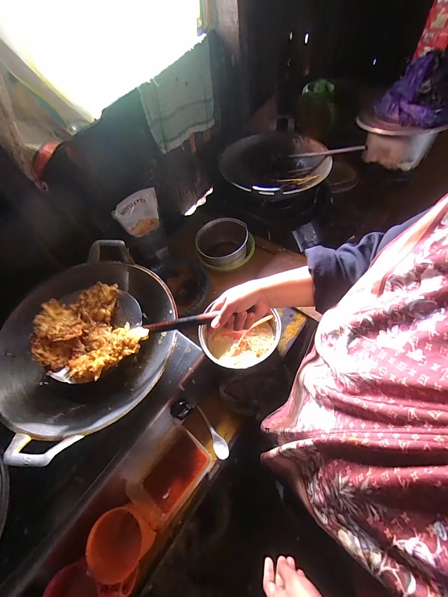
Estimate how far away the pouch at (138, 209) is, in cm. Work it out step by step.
Edge pixels: (112, 216), (155, 192)
True size parallel to the image plane ≈ 14.4 cm
Size in the image = √((155 - 112)² + (216 - 192)²) = 49 px
Focal length ≈ 250 px
Depth = focal length · true size / size in the image = 250 · 14.4 / 49 = 73.5 cm
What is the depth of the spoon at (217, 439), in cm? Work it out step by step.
Edge pixels: (199, 406), (220, 460)
True size parallel to the image plane ≈ 14.5 cm
Size in the image = √((220 - 199)² + (460 - 406)²) = 58 px
Depth = focal length · true size / size in the image = 250 · 14.5 / 58 = 62.5 cm
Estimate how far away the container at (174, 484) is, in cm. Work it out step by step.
Edge pixels: (200, 443), (142, 511)
True size parallel to the image plane ≈ 20.6 cm
Size in the image = √((200 - 142)² + (511 - 443)²) = 89 px
Depth = focal length · true size / size in the image = 250 · 20.6 / 89 = 57.9 cm
